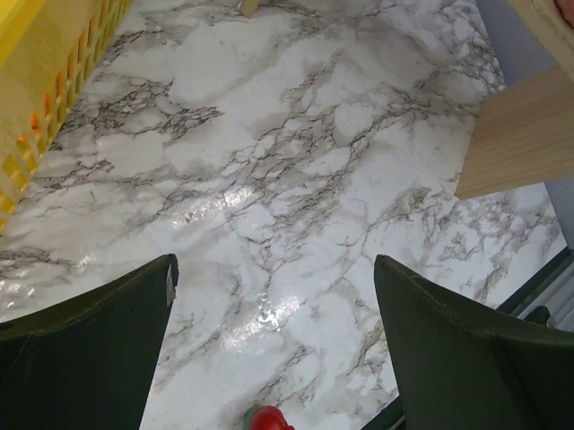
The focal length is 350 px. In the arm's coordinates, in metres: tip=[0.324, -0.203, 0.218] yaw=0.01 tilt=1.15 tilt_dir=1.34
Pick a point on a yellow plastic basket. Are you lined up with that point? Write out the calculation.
Yellow plastic basket: pixel (52, 39)
Spot straight below the gripper: (182, 282)
Offset right in the picture ~ -0.098 m
Offset up in the picture ~ 0.107 m
Picture right, in the arm's axes = (cos(yaw), sin(yaw)) = (cos(0.01), sin(0.01)) = (1.000, 0.010)
Picture up, in the arm's axes = (-sin(yaw), cos(yaw)) = (-0.010, 1.000)
Move = offset right * picture right + offset up * picture up = -0.098 * (1.000, 0.010) + 0.107 * (-0.010, 1.000) = (-0.099, 0.106) m
Goal = tip + move = (0.324, -0.203) + (-0.099, 0.106) = (0.225, -0.097) m
Distance to move = sqrt((-0.099)**2 + 0.106**2) = 0.145 m
Lined up (within 0.02 m)? 0.145 >= 0.02, so no
